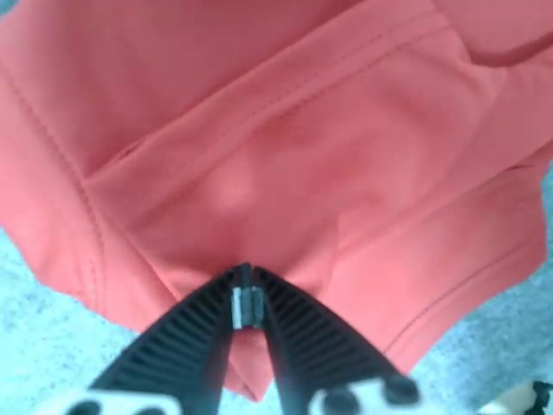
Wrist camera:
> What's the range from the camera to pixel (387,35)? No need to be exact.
From where the picture was taken, pixel (387,35) is about 12 cm away.
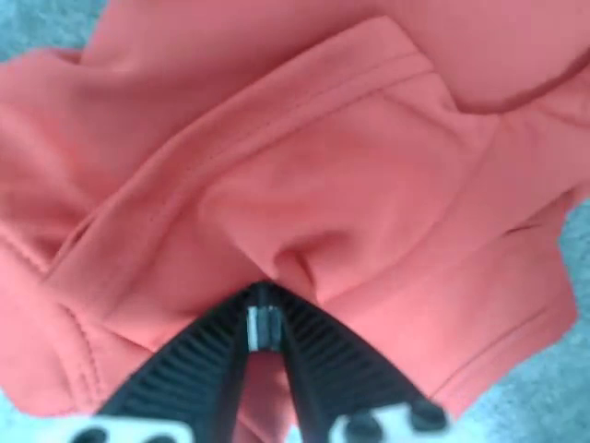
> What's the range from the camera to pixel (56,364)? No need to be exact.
From where the picture was taken, pixel (56,364) is about 13 cm away.
